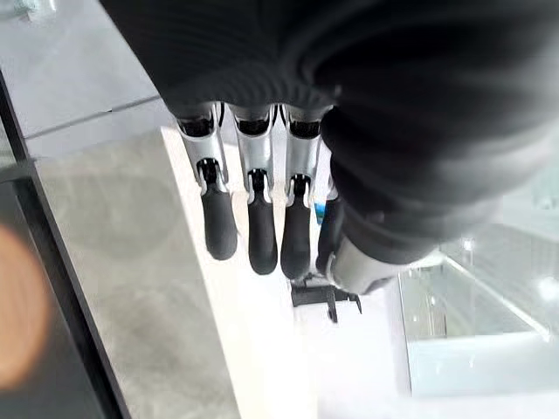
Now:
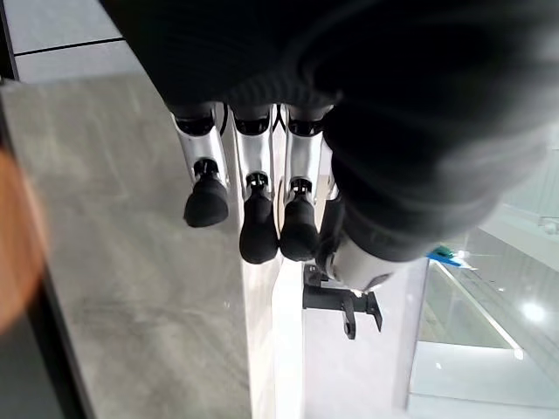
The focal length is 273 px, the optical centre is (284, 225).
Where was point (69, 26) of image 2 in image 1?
[65, 108]
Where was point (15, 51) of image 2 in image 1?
[24, 135]
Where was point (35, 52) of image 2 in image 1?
[41, 135]
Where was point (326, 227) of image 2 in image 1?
on the gripper
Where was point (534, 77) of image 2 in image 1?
on the gripper
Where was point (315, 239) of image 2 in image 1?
on the gripper
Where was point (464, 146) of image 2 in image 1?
on the gripper
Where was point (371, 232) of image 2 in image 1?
on the gripper
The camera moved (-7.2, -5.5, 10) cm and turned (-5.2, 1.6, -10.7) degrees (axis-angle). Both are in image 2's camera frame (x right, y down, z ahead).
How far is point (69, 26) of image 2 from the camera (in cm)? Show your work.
Same point in image 1: (65, 108)
Lens distortion: small
Without the rotation = (65, 108) rotated by (5.2, -1.6, 10.7) degrees = (70, 31)
Disparity in y = 31 - 26 = 5 px, too small to triangulate
Estimated depth ≈ 53.7 cm
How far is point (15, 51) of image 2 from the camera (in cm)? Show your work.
Same point in image 1: (24, 135)
Lens distortion: small
Without the rotation = (24, 135) rotated by (5.2, -1.6, 10.7) degrees = (22, 52)
Disparity in x = 22 - 15 = 7 px, too small to triangulate
Estimated depth ≈ 54.9 cm
